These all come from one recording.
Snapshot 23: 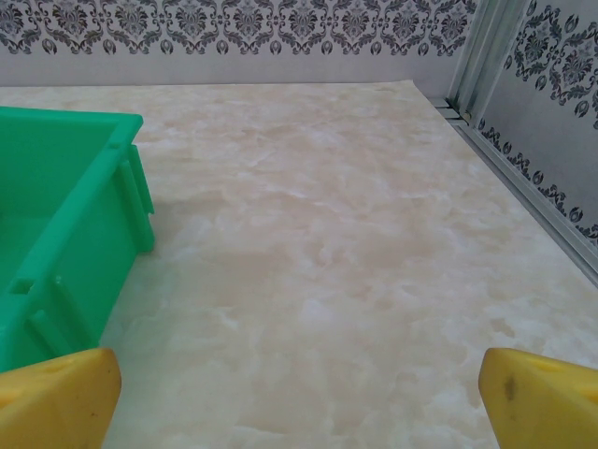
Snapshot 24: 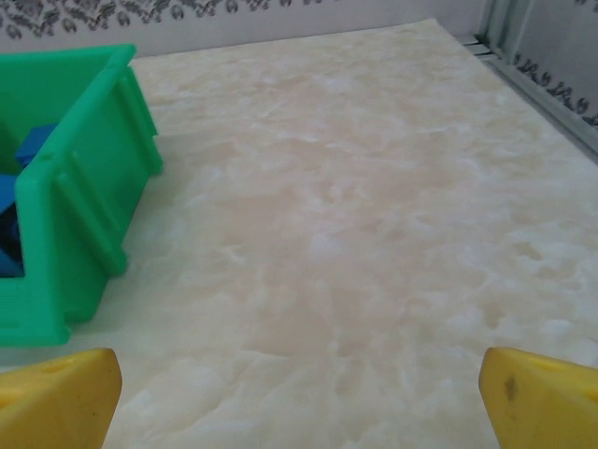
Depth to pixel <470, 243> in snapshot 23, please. Close to 26.1 cm.
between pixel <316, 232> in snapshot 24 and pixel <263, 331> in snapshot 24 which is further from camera It's pixel <316, 232> in snapshot 24.
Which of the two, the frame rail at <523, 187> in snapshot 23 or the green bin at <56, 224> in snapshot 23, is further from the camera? The more distant is the frame rail.
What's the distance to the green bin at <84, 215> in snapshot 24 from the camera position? That's 16.4 cm.
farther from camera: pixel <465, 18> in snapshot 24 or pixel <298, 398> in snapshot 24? Looks like pixel <465, 18> in snapshot 24.
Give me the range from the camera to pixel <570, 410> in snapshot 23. That's 6.5 cm.
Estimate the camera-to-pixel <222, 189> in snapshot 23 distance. 29.1 cm.
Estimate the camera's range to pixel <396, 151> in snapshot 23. It's roughly 34.7 cm from the lens.
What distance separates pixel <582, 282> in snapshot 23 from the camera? The camera is 24.1 cm from pixel <582, 282> in snapshot 23.
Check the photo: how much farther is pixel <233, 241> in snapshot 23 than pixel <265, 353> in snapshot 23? My estimate is 5.7 cm.
